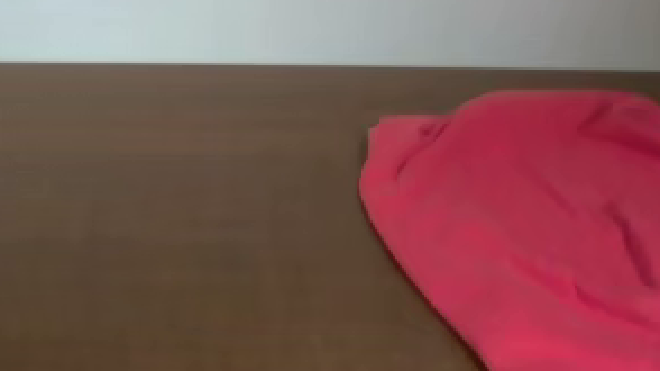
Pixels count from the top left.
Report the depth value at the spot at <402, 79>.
About 0.623 m.
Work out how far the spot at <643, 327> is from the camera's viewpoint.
About 0.370 m.
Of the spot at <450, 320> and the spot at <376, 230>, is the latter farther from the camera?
Yes.
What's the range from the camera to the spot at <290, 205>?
About 0.452 m.
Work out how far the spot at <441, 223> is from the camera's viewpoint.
About 0.436 m.
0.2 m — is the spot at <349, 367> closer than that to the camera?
No.
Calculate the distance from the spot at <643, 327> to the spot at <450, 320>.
About 0.091 m.
